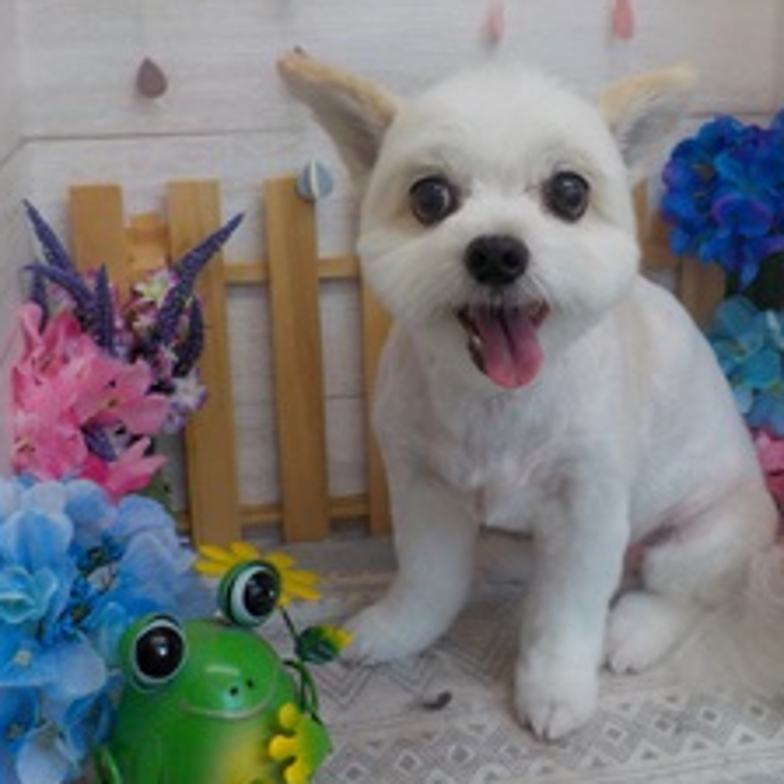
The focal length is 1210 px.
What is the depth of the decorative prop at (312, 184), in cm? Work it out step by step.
Edge pixels: (314, 159), (314, 203)
Real span: about 3.1 cm
Span in the image = 203 - 159 = 44 px
Distance from the camera = focal length * real span / span in the image = 1210 * 3.1 / 44 = 85.2 cm
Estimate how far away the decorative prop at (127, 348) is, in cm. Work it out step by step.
Edge pixels: (32, 204), (32, 477)
Real span: about 16.4 cm
Span in the image = 477 - 204 = 273 px
Distance from the camera = focal length * real span / span in the image = 1210 * 16.4 / 273 = 72.7 cm
